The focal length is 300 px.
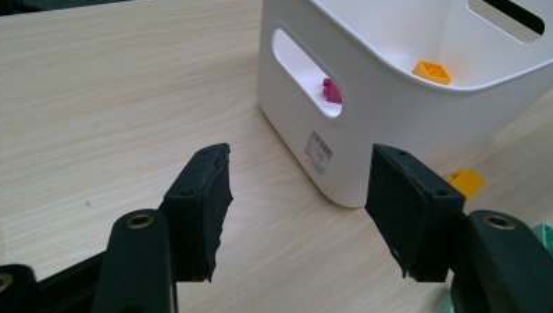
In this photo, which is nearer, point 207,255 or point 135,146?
point 207,255

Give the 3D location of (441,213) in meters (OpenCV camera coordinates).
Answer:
(0.038, 0.013, 0.070)

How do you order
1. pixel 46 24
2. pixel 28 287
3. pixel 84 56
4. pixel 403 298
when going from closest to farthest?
1. pixel 28 287
2. pixel 403 298
3. pixel 84 56
4. pixel 46 24

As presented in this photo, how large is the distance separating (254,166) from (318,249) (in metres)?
0.092

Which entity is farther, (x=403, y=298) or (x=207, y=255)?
(x=403, y=298)

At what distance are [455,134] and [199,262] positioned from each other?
0.613 feet

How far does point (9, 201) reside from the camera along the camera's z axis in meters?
0.228

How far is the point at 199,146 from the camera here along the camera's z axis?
0.281 m

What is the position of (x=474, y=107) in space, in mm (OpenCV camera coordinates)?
(109, -27, 165)

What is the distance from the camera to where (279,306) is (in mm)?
211

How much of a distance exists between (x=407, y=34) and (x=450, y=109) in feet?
0.896

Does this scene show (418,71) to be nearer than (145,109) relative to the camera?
No

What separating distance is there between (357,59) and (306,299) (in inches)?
6.52

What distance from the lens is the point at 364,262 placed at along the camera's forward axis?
23.9 cm

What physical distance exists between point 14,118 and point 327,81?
1.007ft

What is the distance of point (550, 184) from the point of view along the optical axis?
12.43 inches

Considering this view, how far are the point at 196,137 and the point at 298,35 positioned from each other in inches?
5.54

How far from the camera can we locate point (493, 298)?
5.3 centimetres

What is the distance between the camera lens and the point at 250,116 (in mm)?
313

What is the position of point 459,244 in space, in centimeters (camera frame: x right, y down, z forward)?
(4.2, 2.0, 6.9)

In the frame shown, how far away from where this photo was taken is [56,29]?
352 millimetres

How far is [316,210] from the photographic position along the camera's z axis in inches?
10.21

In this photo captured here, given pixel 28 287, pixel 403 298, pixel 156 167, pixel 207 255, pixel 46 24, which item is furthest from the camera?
pixel 46 24
